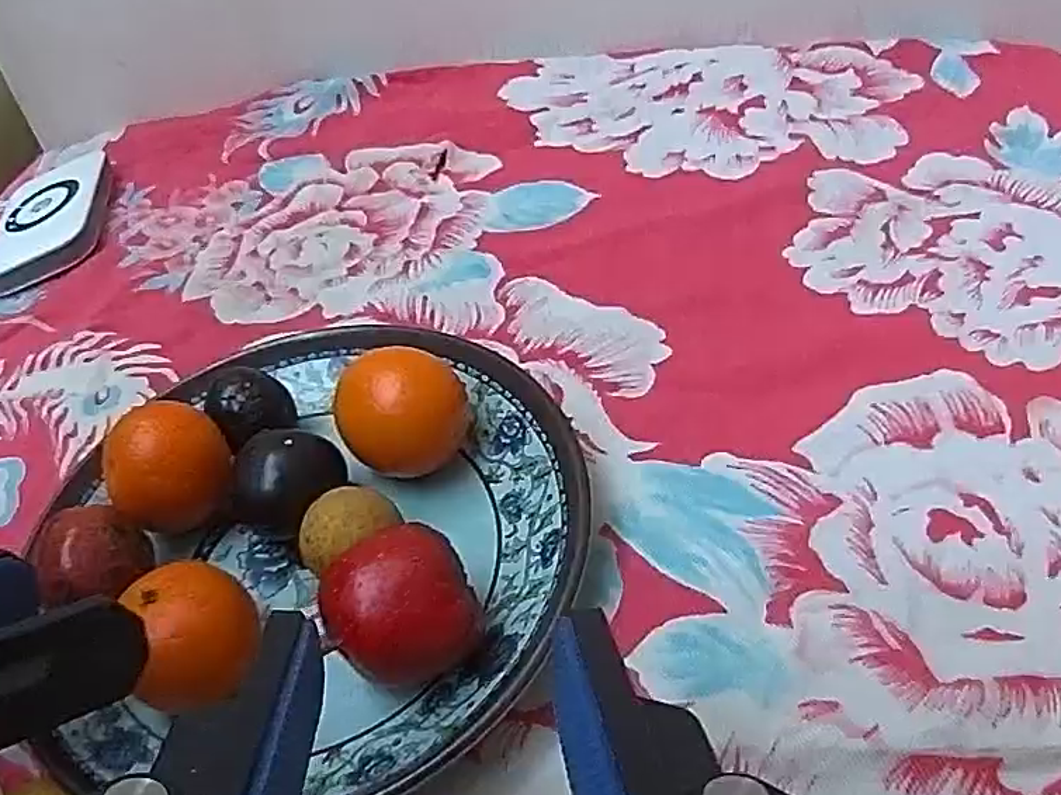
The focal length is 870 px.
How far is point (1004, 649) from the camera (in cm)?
14.3
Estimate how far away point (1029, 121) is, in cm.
26.6
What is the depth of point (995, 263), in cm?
21.8
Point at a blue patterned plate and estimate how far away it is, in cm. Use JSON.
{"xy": [513, 499], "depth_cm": 19.8}
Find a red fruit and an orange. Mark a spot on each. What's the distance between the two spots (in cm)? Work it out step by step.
Red fruit: pixel (396, 600), depth ≈ 15.6 cm
Orange: pixel (405, 410), depth ≈ 19.8 cm
Difference in the image plane ≈ 3.5 cm
Depth difference = 19.8 - 15.6 = 4.2 cm
Total distance = sqrt(difference in the image plane^2 + depth difference^2) = sqrt(3.5^2 + 4.2^2) = 5.5 cm
